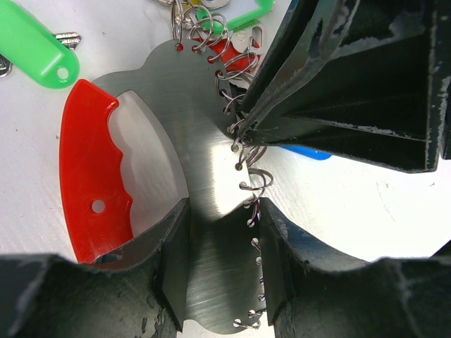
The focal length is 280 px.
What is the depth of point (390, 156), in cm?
9.8
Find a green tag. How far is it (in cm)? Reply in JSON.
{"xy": [29, 45], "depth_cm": 12.7}
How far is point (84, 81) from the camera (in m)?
0.131
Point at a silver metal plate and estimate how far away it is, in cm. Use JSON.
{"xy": [174, 82], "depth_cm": 14.3}
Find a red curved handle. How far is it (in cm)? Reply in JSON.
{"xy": [89, 156], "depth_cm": 13.2}
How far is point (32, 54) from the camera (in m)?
0.128
